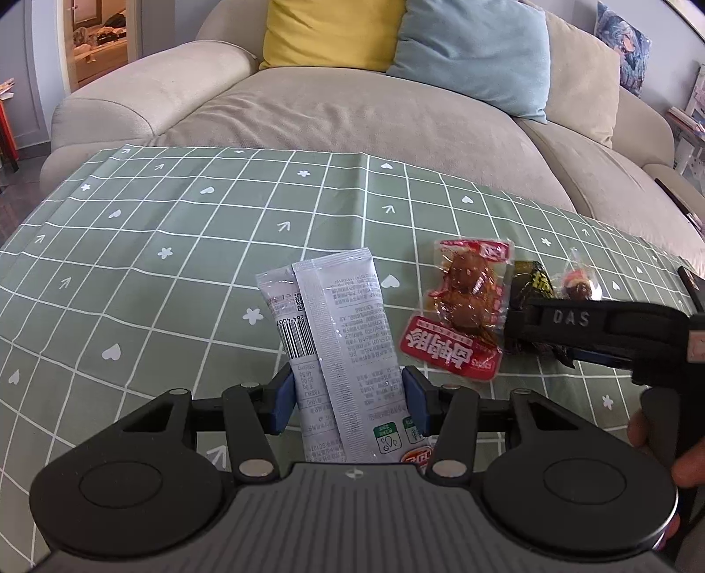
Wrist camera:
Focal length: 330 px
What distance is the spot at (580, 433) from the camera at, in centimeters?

6.2 centimeters

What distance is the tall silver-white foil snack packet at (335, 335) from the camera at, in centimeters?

14.2 centimeters

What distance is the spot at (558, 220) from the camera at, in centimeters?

37.4 centimeters

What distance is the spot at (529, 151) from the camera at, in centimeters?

52.9 centimeters

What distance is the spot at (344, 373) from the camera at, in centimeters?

13.7 centimeters

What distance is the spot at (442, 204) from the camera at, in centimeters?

34.5 centimeters

